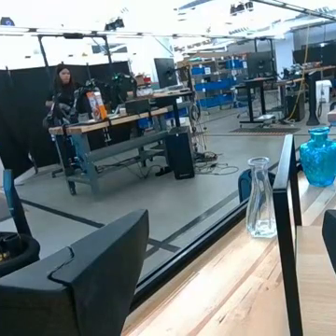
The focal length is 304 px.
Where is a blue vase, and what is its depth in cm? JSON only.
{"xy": [319, 156], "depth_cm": 65.7}
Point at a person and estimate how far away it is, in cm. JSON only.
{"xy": [65, 89], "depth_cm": 335.8}
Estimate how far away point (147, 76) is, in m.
4.560
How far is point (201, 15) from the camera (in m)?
4.577
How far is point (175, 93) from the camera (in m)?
3.838
